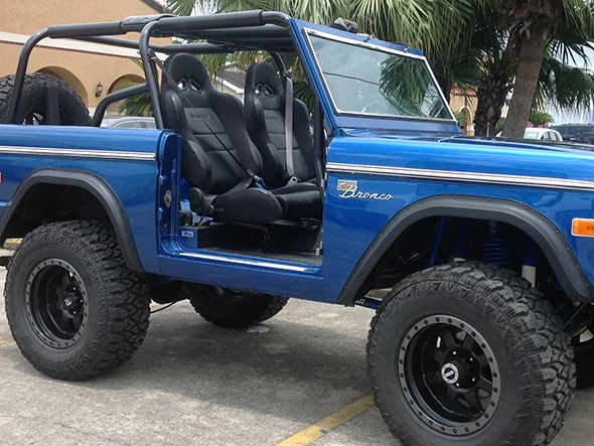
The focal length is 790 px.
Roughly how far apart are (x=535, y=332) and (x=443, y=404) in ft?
2.15

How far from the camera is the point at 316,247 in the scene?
4.86 metres

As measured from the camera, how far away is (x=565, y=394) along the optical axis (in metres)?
3.41

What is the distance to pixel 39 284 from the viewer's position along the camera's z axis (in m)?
5.02

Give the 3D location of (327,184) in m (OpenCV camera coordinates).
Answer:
(0.15, -0.19, 3.97)

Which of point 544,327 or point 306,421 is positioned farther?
point 306,421

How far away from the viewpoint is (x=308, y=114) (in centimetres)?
566

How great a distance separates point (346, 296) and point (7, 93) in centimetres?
302

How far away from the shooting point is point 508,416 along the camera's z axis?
338cm

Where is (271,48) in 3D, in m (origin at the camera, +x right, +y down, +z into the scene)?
(-0.17, -1.20, 5.51)

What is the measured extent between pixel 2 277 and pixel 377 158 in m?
5.52

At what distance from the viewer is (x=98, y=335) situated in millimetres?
4637

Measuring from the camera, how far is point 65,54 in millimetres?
22955

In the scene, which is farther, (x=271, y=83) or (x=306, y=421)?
(x=271, y=83)

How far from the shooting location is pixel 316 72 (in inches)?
171

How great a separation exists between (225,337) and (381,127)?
7.51 feet

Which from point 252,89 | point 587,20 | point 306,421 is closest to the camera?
point 306,421

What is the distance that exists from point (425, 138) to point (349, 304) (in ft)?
3.34

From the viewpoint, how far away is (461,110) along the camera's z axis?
24278 millimetres

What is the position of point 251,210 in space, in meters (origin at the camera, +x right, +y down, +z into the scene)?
(-0.27, -0.07, 4.70)

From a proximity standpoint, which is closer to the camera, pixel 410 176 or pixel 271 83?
pixel 410 176

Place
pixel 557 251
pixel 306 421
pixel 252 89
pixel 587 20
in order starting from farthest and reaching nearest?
pixel 587 20
pixel 252 89
pixel 306 421
pixel 557 251

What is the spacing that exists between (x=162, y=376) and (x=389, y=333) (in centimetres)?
190
